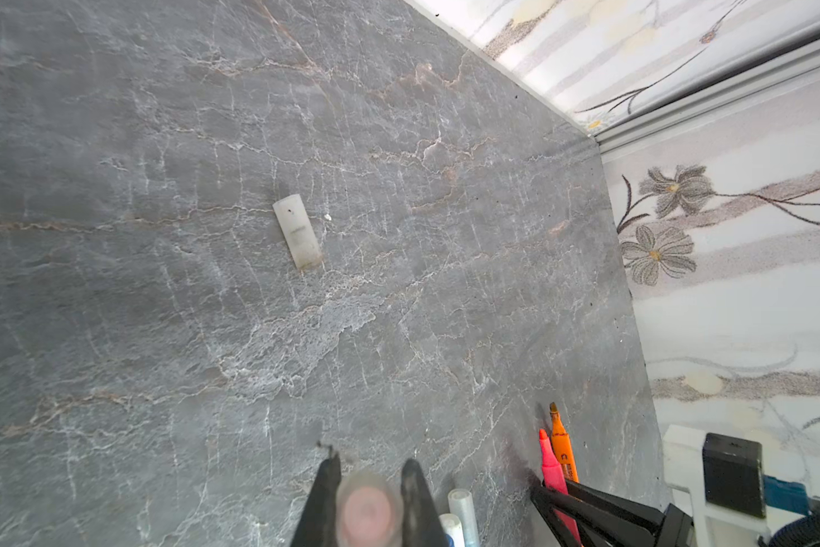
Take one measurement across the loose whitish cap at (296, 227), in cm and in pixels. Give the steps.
Real size: about 3.6 cm
Edge pixels: (284, 198), (312, 267)
Apparent size = sqrt((312 - 284)^2 + (267 - 198)^2) = 74 px
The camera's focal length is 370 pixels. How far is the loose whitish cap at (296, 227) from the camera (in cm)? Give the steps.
Distance from the camera = focal length * real size / apparent size = 370 * 3.6 / 74 = 18.0 cm
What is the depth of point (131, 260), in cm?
15.0
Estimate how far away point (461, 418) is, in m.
0.265
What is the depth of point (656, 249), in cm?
64.8
